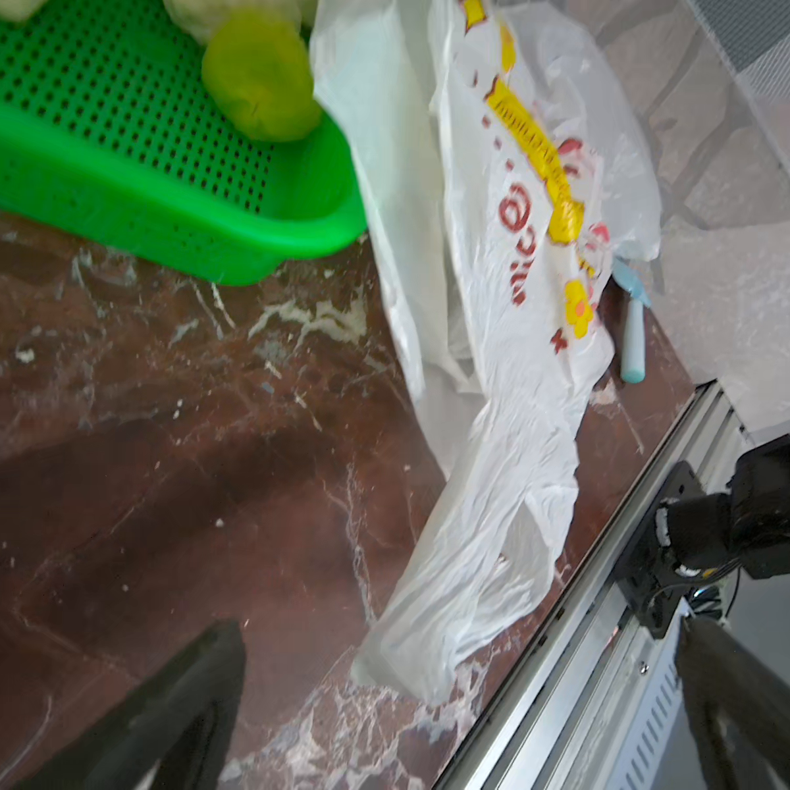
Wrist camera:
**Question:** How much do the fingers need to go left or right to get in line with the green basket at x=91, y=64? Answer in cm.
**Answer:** 22.4cm left

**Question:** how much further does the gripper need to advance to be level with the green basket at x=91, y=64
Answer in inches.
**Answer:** 10.3in

